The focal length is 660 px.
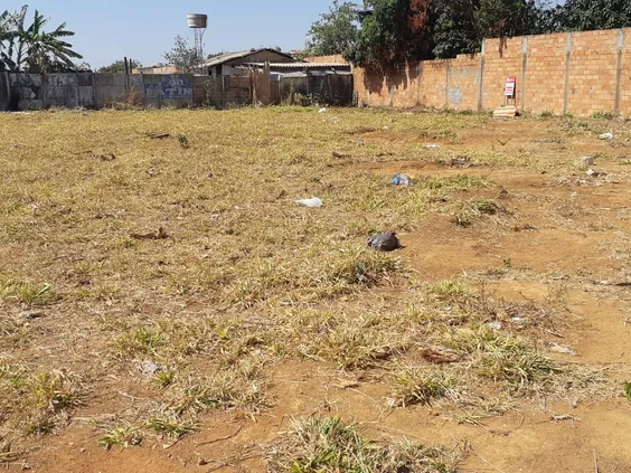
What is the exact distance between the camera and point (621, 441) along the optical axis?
7.77ft

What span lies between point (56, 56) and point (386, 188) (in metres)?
24.4

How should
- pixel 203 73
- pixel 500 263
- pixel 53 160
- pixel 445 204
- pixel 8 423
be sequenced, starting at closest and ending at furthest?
pixel 8 423 → pixel 500 263 → pixel 445 204 → pixel 53 160 → pixel 203 73

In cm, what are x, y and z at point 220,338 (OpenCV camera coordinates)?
(-47, 50, 326)

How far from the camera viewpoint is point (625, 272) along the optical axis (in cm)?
424

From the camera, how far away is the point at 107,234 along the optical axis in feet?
17.7

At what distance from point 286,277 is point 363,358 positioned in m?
1.20

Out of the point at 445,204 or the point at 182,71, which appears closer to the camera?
the point at 445,204

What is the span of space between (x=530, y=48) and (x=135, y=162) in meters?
11.7

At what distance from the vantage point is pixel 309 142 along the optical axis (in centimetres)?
1130

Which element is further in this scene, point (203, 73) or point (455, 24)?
point (203, 73)

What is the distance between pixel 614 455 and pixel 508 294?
163 centimetres

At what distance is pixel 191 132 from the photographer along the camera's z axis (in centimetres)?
1323

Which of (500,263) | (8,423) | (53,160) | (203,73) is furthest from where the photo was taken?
(203,73)

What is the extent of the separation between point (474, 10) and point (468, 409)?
725 inches

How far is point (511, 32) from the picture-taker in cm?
1882

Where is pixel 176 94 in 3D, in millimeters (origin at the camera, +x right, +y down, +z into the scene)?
(-4884, -4985, 23190)

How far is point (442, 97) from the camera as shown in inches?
787

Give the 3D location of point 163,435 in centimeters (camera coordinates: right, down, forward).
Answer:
(-57, 74, 247)

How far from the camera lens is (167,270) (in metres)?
4.40

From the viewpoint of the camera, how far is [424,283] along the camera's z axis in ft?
13.4

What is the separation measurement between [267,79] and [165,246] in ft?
62.0

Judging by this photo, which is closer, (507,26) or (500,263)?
(500,263)
